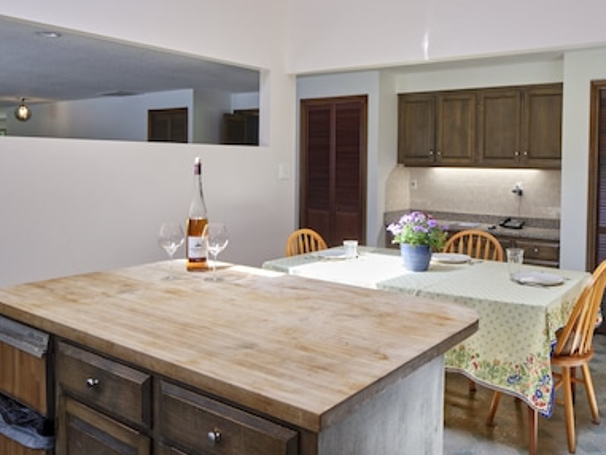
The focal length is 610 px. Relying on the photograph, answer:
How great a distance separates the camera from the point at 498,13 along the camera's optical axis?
406cm

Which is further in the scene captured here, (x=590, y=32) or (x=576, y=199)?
(x=576, y=199)

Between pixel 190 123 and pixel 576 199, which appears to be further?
pixel 190 123

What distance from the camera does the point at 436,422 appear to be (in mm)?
1631

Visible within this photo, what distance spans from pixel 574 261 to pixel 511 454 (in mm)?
2272

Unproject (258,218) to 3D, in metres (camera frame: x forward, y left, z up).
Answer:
(4.90, 0.35, 0.07)

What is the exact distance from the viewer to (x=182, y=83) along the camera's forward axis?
7.84m

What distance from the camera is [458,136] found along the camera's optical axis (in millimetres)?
5680

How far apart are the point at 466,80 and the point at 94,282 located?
4443 millimetres

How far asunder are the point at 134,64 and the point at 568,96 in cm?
412

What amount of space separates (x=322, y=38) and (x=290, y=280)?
315cm

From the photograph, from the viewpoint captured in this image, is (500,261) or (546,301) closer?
(546,301)

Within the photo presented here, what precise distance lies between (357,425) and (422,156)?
4841 millimetres

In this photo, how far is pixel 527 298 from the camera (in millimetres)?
2691

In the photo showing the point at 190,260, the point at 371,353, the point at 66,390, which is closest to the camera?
the point at 371,353

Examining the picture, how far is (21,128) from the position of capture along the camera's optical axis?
39.4 feet

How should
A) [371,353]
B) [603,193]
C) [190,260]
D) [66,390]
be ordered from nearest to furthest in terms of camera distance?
[371,353] → [66,390] → [190,260] → [603,193]

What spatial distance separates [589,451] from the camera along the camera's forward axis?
111 inches

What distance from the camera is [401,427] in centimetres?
146

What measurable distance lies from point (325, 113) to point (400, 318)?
426 cm

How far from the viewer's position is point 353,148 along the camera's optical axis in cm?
566

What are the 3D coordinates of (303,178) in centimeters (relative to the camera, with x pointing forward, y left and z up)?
(591, -1, 47)

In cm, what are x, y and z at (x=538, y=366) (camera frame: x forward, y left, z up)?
(256, -100, -59)
